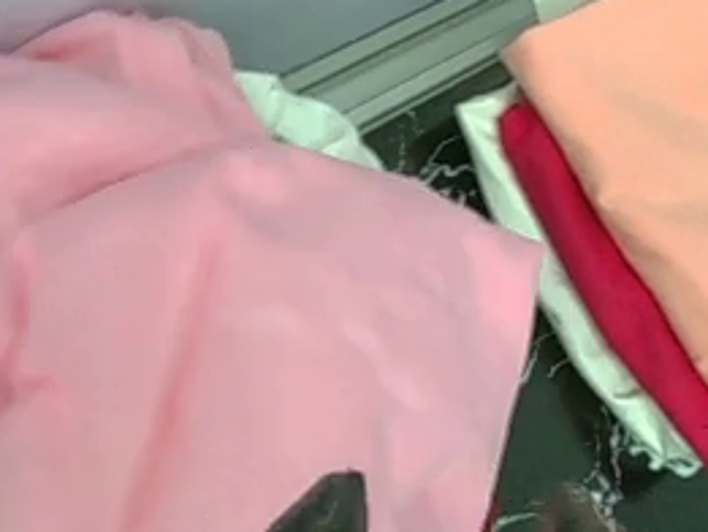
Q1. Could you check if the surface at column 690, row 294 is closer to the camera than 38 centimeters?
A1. nope

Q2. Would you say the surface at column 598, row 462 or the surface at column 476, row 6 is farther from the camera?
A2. the surface at column 476, row 6

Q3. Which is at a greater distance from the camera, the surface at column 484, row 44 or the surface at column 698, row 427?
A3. the surface at column 484, row 44

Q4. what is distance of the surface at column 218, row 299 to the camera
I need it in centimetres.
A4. around 35.2 centimeters

